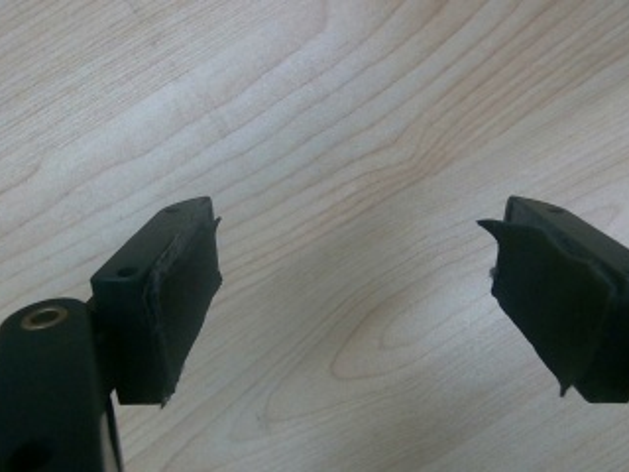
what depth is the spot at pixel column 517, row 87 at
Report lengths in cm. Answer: 16.3 cm.
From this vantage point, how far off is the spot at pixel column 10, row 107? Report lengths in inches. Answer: 6.9 in.
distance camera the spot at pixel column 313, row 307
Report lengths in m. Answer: 0.163 m.
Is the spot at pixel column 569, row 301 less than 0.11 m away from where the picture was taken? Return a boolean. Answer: True
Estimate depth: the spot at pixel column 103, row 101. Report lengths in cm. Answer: 17.2 cm.
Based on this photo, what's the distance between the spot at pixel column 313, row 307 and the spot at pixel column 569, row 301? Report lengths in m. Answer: 0.097 m.
